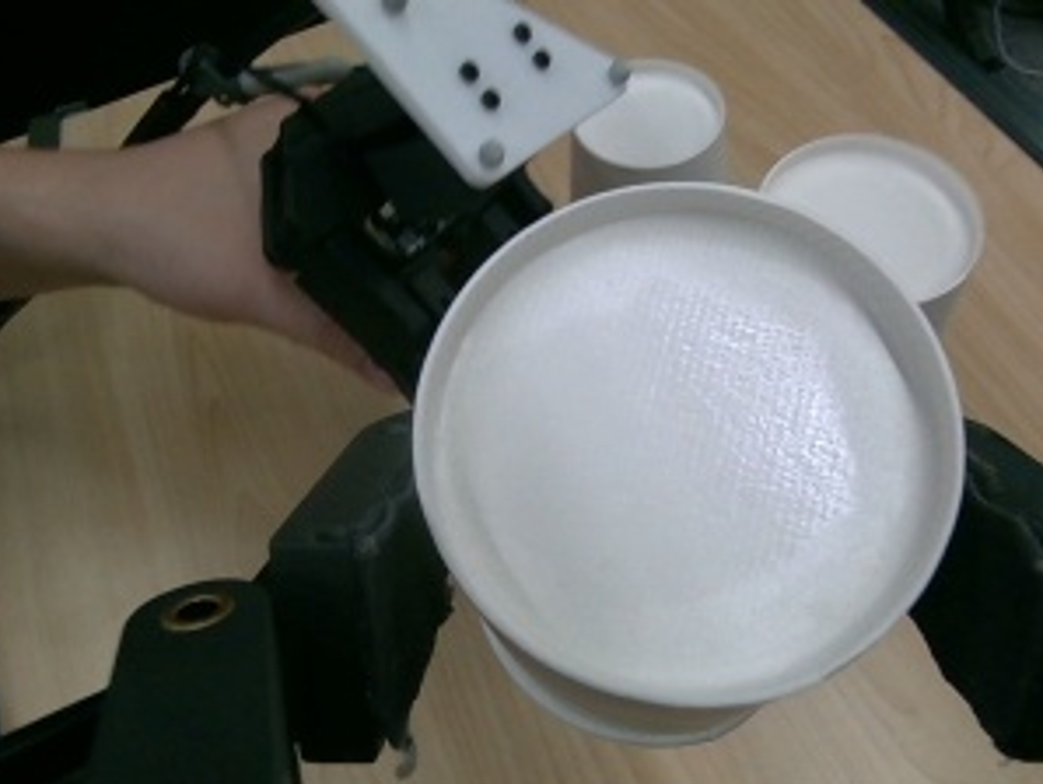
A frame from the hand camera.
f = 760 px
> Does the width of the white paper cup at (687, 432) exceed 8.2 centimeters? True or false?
false
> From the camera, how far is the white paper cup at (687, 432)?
8.2 centimeters
